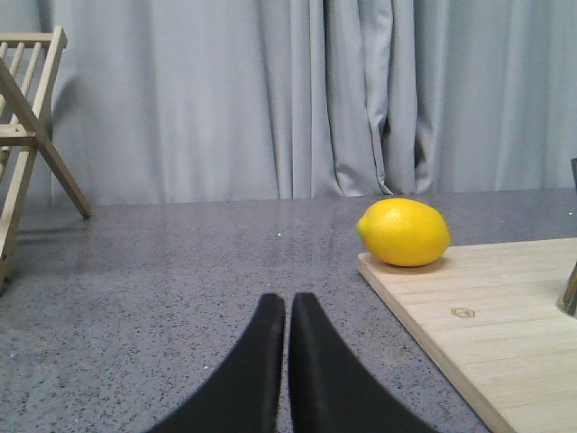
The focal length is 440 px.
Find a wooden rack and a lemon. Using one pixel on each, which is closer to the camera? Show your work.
Wooden rack: at (27, 127), depth ≈ 48.8 cm
Lemon: at (403, 231), depth ≈ 39.7 cm
Compare the depths: 39.7 < 48.8
Answer: lemon
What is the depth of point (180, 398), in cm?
27.9
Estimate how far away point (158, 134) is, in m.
0.77
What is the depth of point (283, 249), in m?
0.54
